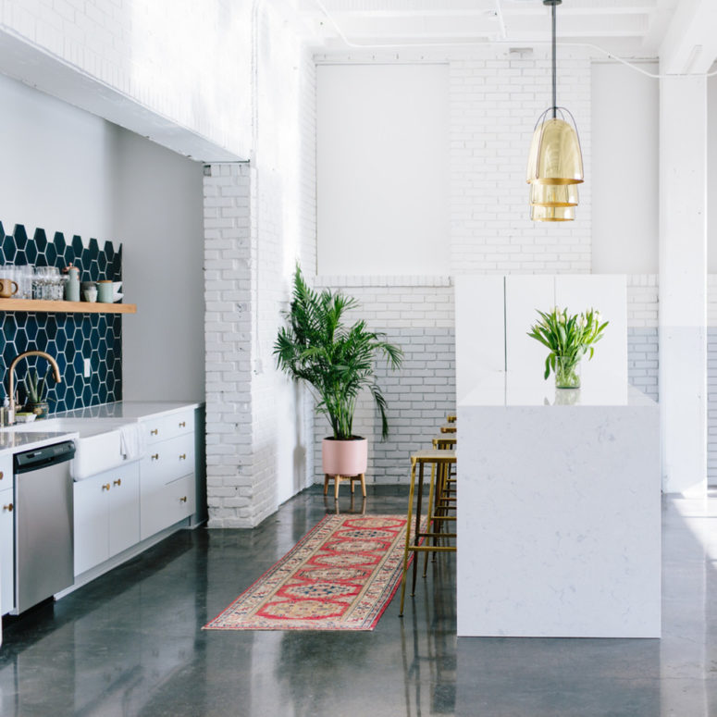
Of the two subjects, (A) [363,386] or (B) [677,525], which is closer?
(B) [677,525]

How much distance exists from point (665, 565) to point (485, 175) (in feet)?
15.2

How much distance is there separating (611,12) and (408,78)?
2.22 metres

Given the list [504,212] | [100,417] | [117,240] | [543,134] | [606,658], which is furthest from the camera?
[504,212]

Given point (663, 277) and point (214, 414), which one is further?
point (663, 277)

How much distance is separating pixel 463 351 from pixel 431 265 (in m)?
1.29

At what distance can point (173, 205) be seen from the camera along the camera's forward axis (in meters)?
7.82

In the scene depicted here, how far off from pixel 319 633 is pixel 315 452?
16.0ft

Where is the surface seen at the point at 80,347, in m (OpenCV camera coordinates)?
(-2.06, -0.08, 7.20)

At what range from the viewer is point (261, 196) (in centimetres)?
760

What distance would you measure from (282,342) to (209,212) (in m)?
1.35

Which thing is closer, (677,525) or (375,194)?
(677,525)

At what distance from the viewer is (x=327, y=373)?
840 cm

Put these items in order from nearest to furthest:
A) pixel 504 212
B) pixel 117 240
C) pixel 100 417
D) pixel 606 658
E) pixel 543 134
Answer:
1. pixel 606 658
2. pixel 543 134
3. pixel 100 417
4. pixel 117 240
5. pixel 504 212

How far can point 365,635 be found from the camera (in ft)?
15.7

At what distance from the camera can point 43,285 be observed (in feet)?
20.3

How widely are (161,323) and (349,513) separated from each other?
2.19 metres

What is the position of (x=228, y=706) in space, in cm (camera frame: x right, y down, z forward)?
(-52, 140, 389)

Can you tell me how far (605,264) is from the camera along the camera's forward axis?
951 cm

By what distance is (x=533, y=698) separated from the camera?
393 cm

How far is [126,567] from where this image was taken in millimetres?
6238

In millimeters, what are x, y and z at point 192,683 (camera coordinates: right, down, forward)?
(-710, 1391, 4156)

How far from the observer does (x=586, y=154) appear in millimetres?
9383
